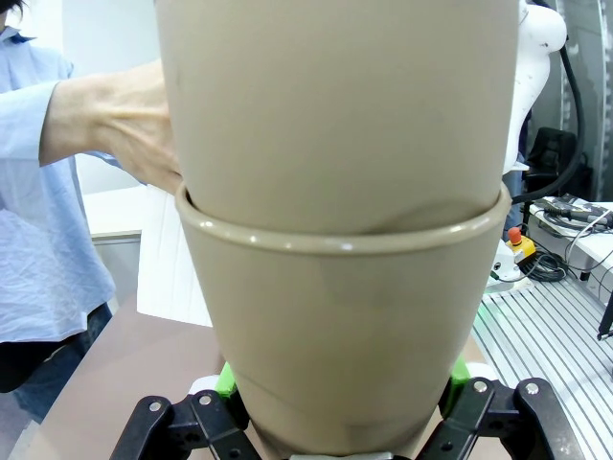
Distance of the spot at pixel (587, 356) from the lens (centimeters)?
51.7 cm
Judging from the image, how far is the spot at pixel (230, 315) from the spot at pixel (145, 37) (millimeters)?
2970 mm
